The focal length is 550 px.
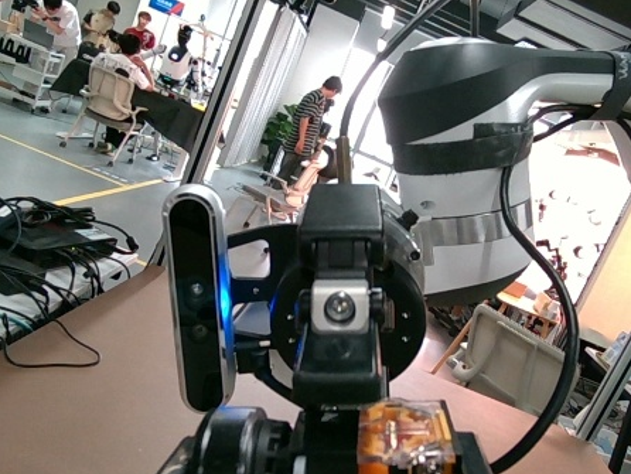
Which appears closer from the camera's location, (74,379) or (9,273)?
(74,379)

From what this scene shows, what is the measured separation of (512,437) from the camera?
123.2 cm

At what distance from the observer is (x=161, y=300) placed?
121.8 centimetres

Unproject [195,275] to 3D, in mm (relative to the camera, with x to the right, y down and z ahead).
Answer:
(-47, 15, 225)

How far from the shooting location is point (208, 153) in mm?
1340

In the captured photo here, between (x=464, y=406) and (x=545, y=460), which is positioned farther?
(x=464, y=406)

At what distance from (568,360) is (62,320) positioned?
89.3 cm

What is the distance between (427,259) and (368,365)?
0.264m

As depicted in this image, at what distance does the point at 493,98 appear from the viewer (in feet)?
1.202

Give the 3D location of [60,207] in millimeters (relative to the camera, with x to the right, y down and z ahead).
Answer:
(-571, -66, 1286)

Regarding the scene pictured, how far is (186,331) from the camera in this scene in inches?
8.92

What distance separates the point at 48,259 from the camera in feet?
3.670

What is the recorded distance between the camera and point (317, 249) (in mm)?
185

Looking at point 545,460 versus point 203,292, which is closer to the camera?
point 203,292

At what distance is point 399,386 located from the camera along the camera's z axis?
126.0 centimetres

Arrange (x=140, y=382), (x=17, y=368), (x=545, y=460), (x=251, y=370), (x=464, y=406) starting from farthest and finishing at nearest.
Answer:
(x=464, y=406) → (x=545, y=460) → (x=140, y=382) → (x=17, y=368) → (x=251, y=370)

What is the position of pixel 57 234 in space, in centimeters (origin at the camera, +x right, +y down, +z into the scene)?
(-53.3, -0.5, 118.7)

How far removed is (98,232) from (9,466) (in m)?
0.757

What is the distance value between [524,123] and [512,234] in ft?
0.253

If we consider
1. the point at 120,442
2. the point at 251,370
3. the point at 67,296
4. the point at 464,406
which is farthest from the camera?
the point at 464,406

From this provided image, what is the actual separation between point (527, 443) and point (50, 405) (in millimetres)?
665

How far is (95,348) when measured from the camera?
937mm

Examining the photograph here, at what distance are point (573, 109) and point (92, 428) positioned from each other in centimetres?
69.4
